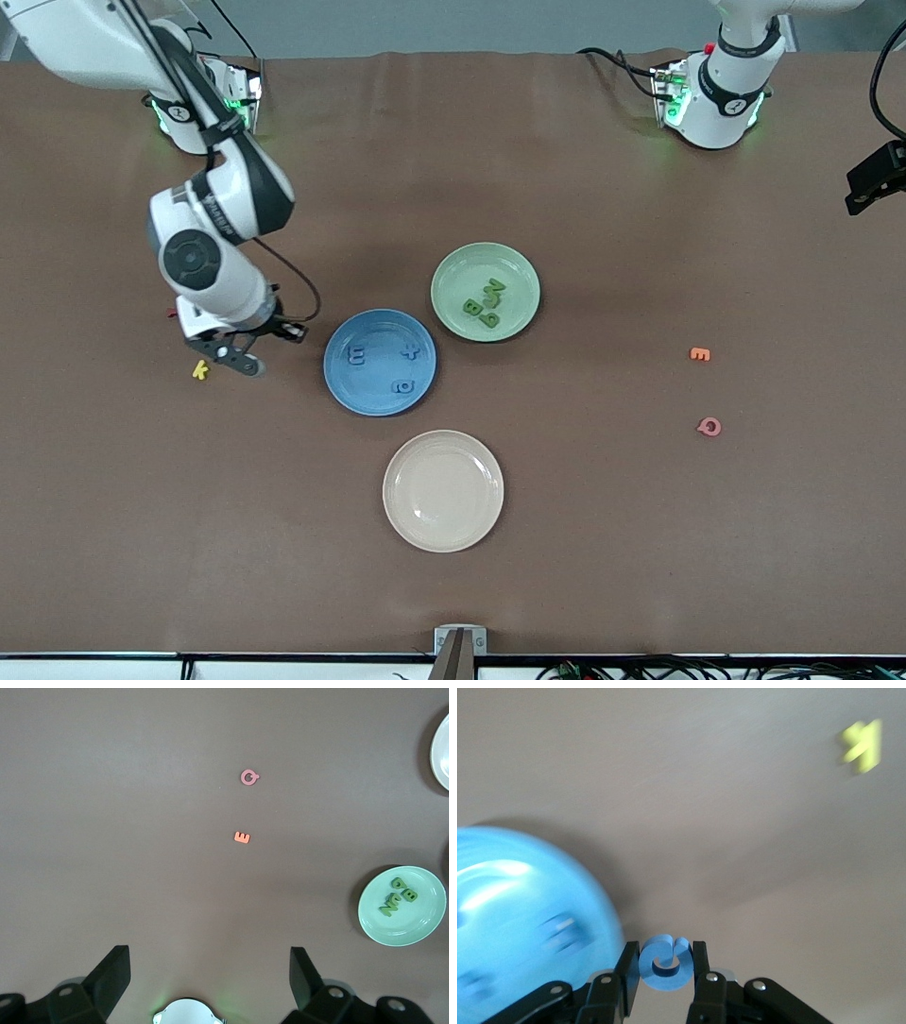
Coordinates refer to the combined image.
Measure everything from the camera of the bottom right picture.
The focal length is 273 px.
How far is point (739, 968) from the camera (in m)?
0.251
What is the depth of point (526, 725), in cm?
19.8
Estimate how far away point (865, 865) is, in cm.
23.4
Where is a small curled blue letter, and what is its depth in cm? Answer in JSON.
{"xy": [665, 963], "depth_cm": 14.4}
